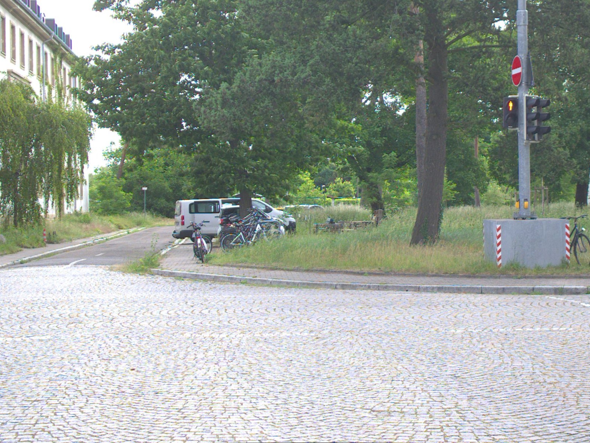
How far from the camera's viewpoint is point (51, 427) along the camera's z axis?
8511 millimetres

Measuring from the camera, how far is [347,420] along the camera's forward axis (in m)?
8.79

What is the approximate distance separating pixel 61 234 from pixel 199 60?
15.3m

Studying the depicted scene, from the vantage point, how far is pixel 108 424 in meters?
8.66

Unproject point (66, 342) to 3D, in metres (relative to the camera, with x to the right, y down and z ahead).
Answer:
(-2.50, 1.31, 13.86)

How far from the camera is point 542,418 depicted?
8.82 m

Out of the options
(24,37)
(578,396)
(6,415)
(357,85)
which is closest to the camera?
(6,415)

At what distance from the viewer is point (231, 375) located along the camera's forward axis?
11.1 metres

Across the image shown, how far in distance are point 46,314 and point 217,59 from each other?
2708cm

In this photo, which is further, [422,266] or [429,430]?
[422,266]

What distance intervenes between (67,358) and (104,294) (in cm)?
864

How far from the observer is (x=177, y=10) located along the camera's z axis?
139 feet

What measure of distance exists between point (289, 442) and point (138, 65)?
37.4 m

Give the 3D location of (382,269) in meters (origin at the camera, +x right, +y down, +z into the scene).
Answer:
(1.79, 0.96, 25.68)

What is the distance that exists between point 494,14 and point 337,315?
1479cm

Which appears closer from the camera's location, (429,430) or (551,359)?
(429,430)

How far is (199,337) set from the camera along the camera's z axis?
14.3 metres

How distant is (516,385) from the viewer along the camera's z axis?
34.5 ft

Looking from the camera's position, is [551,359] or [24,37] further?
[24,37]

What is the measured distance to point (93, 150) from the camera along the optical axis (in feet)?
181

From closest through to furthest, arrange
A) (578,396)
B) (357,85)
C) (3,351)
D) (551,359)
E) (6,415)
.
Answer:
(6,415) < (578,396) < (551,359) < (3,351) < (357,85)

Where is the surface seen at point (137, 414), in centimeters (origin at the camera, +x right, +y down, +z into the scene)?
(-112, 136, 904)

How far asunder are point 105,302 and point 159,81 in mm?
28857
